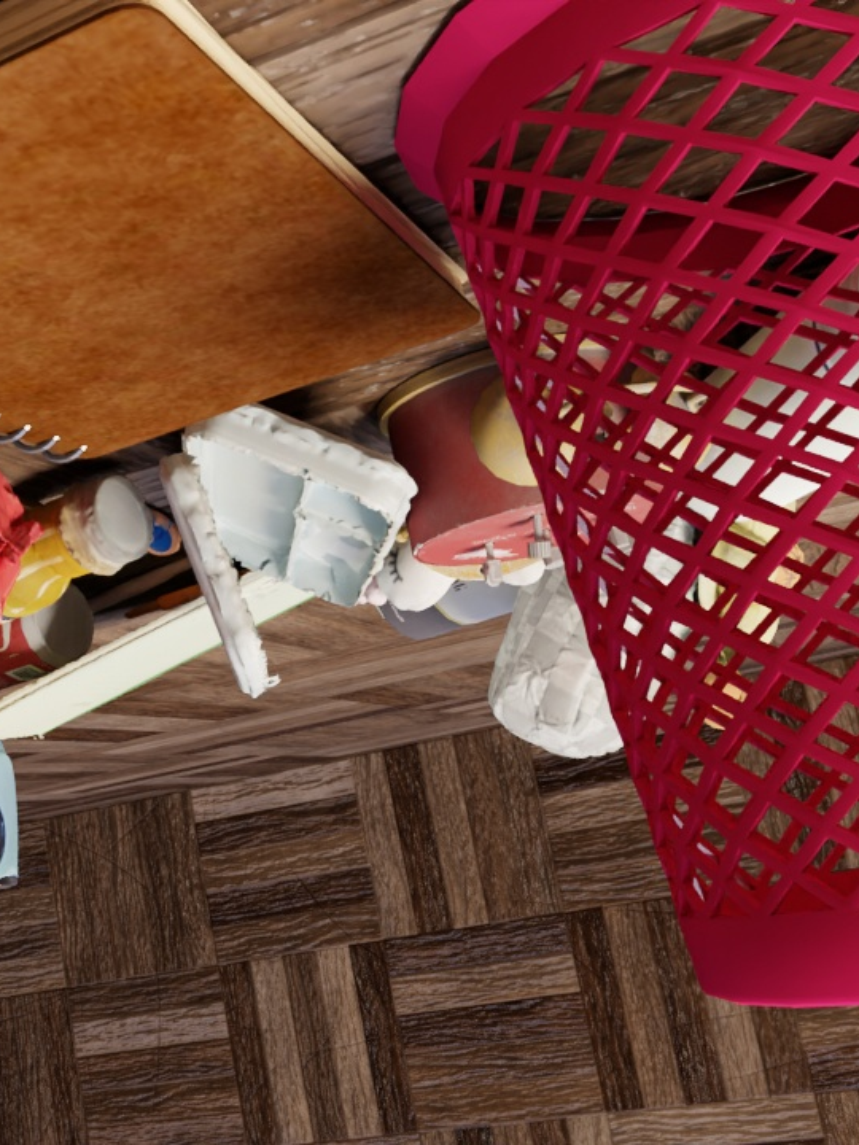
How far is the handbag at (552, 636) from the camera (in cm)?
72.3
